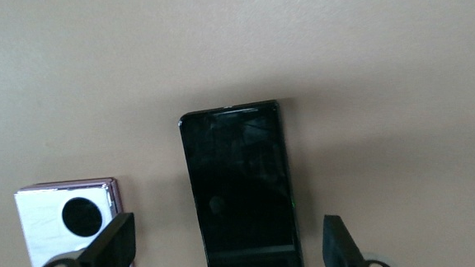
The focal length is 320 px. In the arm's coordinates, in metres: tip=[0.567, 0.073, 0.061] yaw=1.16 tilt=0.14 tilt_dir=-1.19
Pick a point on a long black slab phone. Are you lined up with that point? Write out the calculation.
Long black slab phone: at (243, 196)
Where the gripper would land: (243, 175)
Gap right in the picture ≈ 0.000 m
Gap up in the picture ≈ -0.015 m
Picture right, in the arm's axes = (cos(yaw), sin(yaw)) = (cos(1.16), sin(1.16)) = (0.399, 0.917)
Picture up, in the arm's axes = (-sin(yaw), cos(yaw)) = (-0.917, 0.399)
Move = gap right × picture right + gap up × picture up = 0.000 × (0.399, 0.917) + (-0.015) × (-0.917, 0.399) = (0.014, -0.006) m
Goal = tip + move = (0.567, 0.073) + (0.014, -0.006) = (0.581, 0.067) m
Length of the move = √(0.014² + (-0.006)²) = 0.015 m
Lined up (within 0.02 m)? 0.015 < 0.02, so yes
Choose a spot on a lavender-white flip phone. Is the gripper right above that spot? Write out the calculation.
Lavender-white flip phone: at (67, 225)
Where the gripper would land: (243, 175)
Gap right in the picture ≈ -0.135 m
Gap up in the picture ≈ -0.045 m
Picture right, in the arm's axes = (cos(yaw), sin(yaw)) = (cos(1.16), sin(1.16)) = (0.399, 0.917)
Picture up, in the arm's axes = (-sin(yaw), cos(yaw)) = (-0.917, 0.399)
Move = gap right × picture right + gap up × picture up = -0.135 × (0.399, 0.917) + (-0.045) × (-0.917, 0.399) = (-0.013, -0.142) m
Goal = tip + move = (0.567, 0.073) + (-0.013, -0.142) = (0.554, -0.069) m
Length of the move = √((-0.013)² + (-0.142)²) = 0.143 m
Lined up (within 0.02 m)? 0.143 ≥ 0.02, so no
